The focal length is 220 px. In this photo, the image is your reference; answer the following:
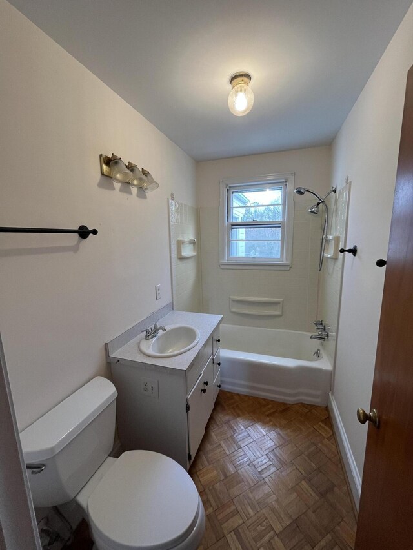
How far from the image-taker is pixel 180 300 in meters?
2.39

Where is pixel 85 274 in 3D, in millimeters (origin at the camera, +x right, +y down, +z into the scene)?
(-669, -4, 1233)

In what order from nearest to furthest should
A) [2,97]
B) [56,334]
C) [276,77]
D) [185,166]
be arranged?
[2,97], [56,334], [276,77], [185,166]

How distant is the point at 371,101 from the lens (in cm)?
127

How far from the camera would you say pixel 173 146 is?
2.13 metres

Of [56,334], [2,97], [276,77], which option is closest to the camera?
[2,97]

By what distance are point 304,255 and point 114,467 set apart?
2.43 m

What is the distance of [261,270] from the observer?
2.73 meters

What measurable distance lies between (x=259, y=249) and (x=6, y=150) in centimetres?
238

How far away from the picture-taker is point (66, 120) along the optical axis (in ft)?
3.60

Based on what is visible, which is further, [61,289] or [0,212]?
[61,289]

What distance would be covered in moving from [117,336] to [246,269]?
1.76m

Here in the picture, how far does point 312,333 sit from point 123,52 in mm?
2878

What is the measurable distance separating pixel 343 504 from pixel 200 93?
2.58m

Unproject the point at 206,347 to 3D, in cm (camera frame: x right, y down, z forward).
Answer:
(0, 53, 162)

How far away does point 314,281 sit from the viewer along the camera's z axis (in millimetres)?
2545

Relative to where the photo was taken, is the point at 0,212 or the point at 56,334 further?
the point at 56,334

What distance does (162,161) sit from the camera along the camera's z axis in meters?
1.95

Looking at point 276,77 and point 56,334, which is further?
point 276,77

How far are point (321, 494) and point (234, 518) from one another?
0.53m

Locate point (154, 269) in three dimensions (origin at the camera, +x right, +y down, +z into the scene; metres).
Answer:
(-0.44, -0.05, 1.89)

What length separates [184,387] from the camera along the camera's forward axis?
126 cm

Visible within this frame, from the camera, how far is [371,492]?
754 millimetres
